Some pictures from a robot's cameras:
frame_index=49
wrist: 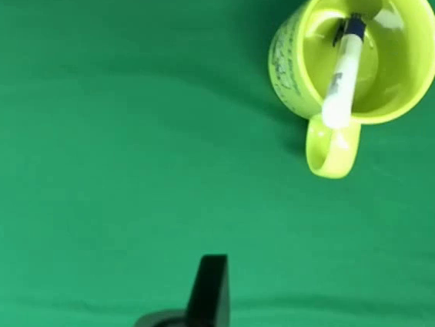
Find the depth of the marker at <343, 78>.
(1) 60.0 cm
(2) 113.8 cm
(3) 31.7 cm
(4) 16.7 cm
(3) 31.7 cm
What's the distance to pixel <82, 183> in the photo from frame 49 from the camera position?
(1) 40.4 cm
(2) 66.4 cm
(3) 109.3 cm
(1) 40.4 cm
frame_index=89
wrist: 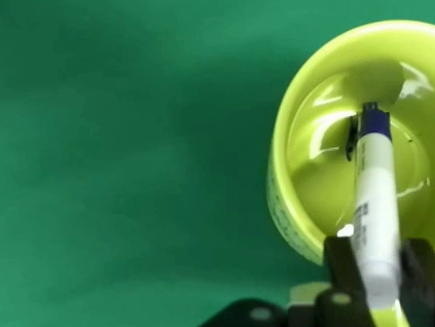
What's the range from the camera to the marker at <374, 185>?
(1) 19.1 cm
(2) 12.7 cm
(1) 19.1 cm
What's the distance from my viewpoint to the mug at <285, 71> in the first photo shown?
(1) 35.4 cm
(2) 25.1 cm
(1) 35.4 cm
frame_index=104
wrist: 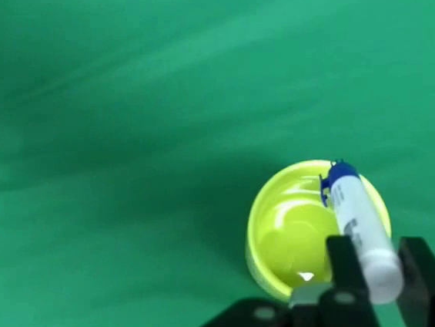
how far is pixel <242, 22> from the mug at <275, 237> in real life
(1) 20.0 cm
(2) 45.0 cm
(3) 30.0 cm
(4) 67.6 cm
(1) 20.0 cm
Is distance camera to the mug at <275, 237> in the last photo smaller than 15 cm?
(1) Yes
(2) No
(2) No
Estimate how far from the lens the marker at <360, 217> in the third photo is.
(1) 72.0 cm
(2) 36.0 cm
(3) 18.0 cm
(3) 18.0 cm
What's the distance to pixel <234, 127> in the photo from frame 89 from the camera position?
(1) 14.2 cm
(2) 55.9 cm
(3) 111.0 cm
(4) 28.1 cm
(4) 28.1 cm
